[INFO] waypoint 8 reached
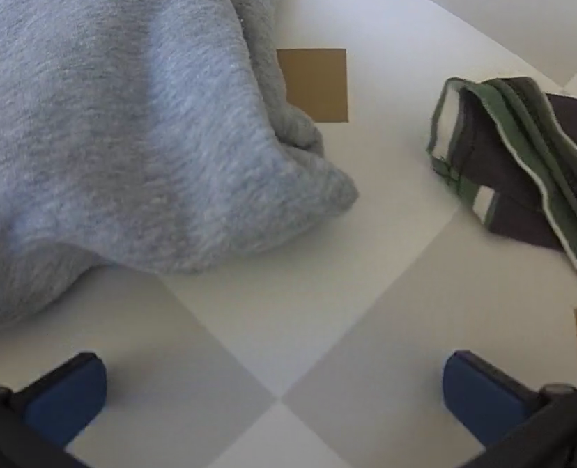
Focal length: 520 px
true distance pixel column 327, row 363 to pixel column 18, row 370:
100 millimetres.
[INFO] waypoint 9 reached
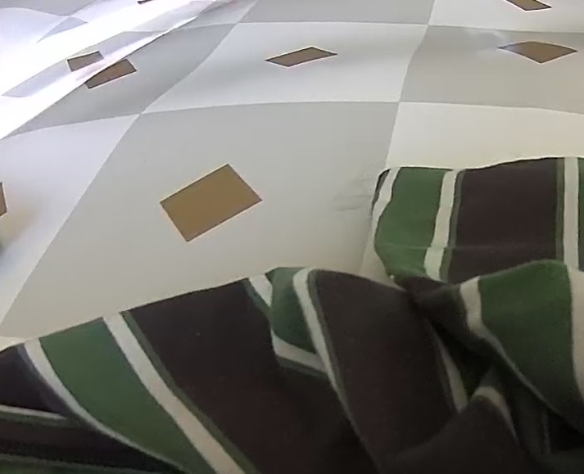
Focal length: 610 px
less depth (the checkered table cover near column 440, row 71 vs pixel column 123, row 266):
Pixel column 123, row 266.
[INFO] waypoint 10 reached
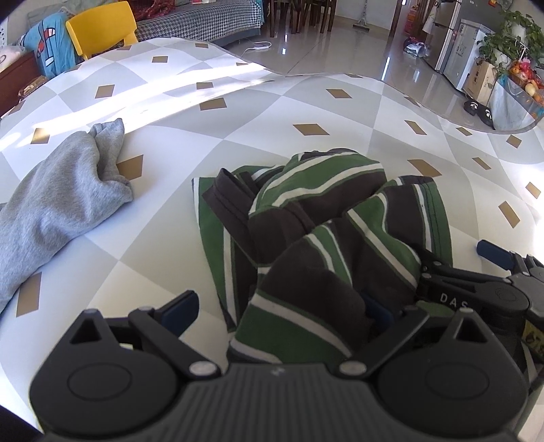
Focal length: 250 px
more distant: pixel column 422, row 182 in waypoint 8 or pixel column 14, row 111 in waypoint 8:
Pixel column 422, row 182 in waypoint 8.
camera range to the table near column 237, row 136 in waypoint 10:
305 millimetres.
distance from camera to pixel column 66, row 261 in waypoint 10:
186 millimetres.
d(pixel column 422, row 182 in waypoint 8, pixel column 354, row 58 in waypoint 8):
67 millimetres.
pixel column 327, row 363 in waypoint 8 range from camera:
157 millimetres.
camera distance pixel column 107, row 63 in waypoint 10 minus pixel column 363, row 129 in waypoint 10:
63 millimetres.
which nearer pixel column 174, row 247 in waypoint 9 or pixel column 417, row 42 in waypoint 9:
Pixel column 174, row 247 in waypoint 9.
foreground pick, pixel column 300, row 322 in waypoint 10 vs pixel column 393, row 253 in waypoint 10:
Pixel column 300, row 322 in waypoint 10.
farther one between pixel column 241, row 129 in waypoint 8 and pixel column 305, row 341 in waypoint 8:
Pixel column 305, row 341 in waypoint 8.
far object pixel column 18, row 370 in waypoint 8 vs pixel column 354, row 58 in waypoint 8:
Pixel column 354, row 58 in waypoint 8.
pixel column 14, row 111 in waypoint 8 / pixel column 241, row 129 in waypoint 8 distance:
64 millimetres.
